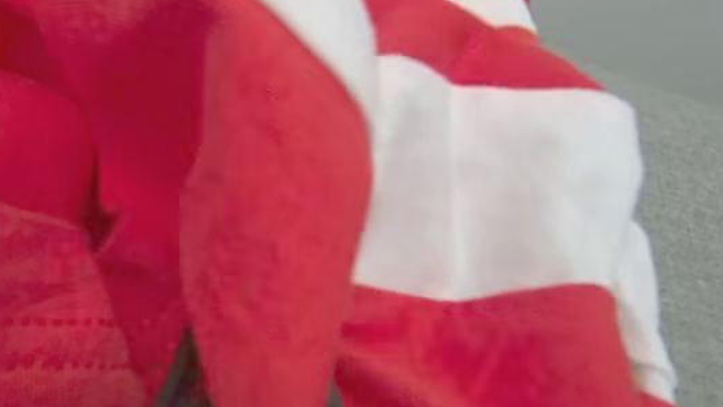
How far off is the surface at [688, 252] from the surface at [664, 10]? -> about 35.2cm
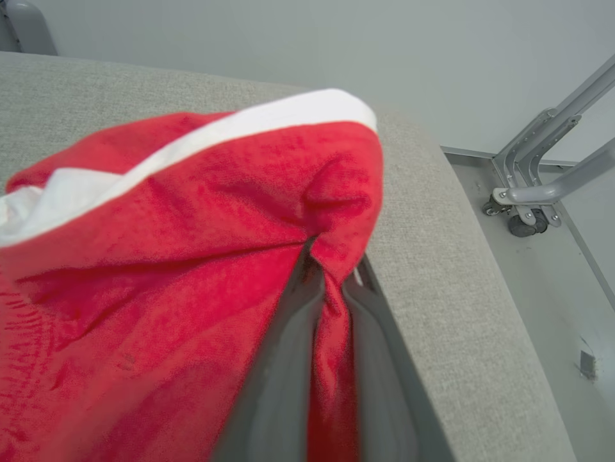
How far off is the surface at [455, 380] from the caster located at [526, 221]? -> about 62.6cm
